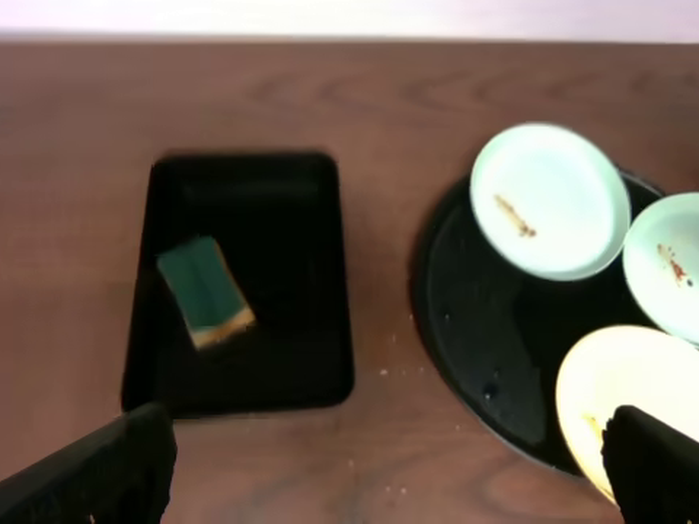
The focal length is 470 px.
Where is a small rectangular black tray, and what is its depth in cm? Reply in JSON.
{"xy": [258, 201], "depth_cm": 51.2}
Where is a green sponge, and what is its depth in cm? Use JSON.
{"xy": [192, 267], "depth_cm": 43.8}
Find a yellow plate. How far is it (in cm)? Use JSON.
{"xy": [634, 366], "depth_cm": 46.4}
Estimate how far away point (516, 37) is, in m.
0.670
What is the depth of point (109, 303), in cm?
44.5
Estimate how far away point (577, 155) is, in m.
0.544
